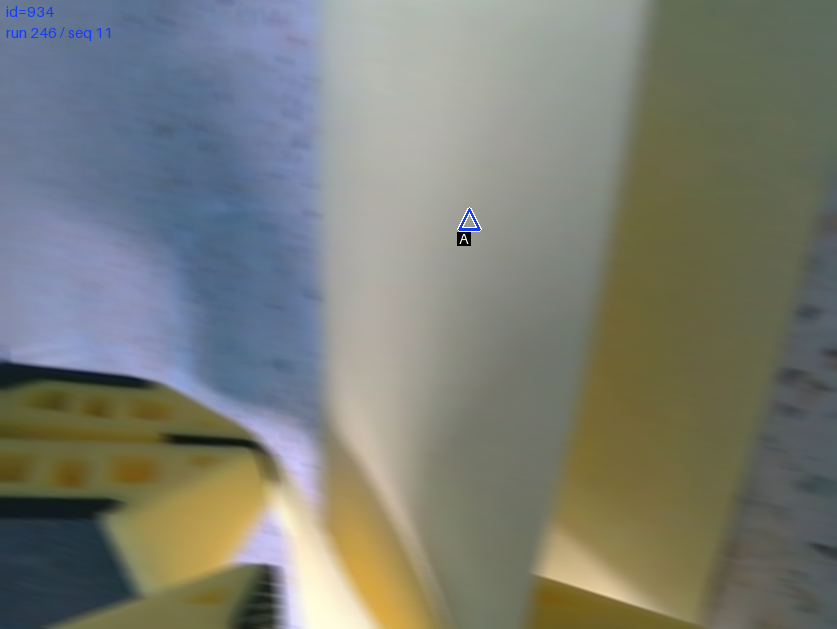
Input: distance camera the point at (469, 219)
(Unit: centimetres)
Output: 11
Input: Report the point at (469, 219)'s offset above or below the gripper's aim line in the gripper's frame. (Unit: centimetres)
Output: up 5
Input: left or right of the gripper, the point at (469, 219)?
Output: right
